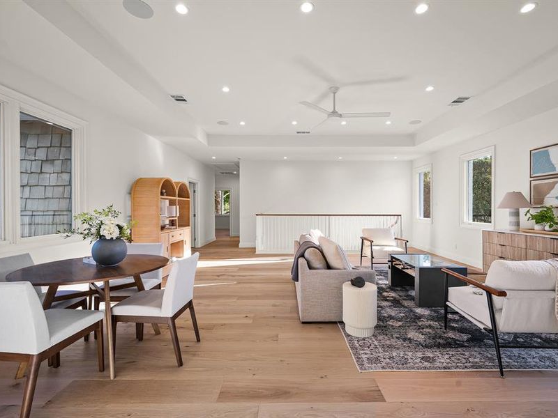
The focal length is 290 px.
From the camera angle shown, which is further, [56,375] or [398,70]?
[398,70]

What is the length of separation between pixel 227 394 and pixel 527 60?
4481mm

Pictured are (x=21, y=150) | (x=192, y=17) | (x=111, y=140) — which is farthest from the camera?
(x=111, y=140)

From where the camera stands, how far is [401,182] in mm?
8503

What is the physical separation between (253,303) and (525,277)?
2.77 m

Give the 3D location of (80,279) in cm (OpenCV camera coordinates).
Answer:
(-135, 48, 199)

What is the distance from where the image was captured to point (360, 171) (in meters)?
8.56

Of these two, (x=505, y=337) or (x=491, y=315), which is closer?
(x=491, y=315)

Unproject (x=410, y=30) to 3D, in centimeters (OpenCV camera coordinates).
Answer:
(124, -169, 267)

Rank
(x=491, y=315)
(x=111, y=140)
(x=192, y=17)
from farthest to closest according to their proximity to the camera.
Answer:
(x=111, y=140) → (x=192, y=17) → (x=491, y=315)

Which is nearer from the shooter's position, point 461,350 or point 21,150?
point 461,350

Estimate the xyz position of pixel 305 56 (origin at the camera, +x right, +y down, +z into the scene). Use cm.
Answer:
(29, -169, 317)

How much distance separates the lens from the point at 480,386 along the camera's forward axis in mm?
1959

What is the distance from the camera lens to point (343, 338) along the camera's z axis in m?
2.70

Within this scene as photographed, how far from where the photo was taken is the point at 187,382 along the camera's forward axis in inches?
81.7

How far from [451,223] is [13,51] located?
24.7ft

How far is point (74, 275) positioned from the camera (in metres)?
2.11

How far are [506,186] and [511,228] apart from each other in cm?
94

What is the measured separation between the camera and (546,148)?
4.03 m

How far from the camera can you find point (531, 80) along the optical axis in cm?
333

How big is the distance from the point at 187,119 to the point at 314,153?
3379 millimetres

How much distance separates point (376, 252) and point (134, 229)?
429 centimetres

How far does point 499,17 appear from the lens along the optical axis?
2.46 metres
